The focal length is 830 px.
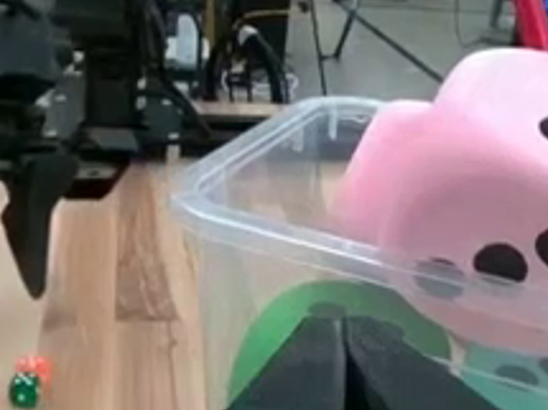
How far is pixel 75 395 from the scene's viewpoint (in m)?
0.435

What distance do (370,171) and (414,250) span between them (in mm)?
56

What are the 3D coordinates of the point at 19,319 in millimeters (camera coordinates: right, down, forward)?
(-154, 69, 496)

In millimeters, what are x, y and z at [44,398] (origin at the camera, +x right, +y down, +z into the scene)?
(-120, 101, 430)

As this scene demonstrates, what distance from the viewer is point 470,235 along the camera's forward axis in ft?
0.871

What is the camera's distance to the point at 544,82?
277 millimetres

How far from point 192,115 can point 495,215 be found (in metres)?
0.557

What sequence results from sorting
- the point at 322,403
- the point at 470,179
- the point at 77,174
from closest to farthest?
the point at 322,403, the point at 470,179, the point at 77,174

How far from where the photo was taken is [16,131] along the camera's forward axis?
0.441m

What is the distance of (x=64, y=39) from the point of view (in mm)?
434

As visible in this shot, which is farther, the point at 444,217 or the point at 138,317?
the point at 138,317

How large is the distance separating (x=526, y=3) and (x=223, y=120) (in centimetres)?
33.3

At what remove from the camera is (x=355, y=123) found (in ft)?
1.450

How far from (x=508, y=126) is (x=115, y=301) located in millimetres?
331

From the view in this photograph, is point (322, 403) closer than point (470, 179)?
Yes

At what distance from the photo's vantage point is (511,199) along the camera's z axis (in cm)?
25.4

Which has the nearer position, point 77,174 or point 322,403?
point 322,403

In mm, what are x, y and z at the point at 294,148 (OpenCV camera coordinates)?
(10, -28, 409)

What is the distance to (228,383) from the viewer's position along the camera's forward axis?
0.353m

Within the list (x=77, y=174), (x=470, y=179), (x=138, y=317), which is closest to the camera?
(x=470, y=179)

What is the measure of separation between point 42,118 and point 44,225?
0.060 metres

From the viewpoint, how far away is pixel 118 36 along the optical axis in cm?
70.4

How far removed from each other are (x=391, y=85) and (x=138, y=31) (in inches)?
117.32
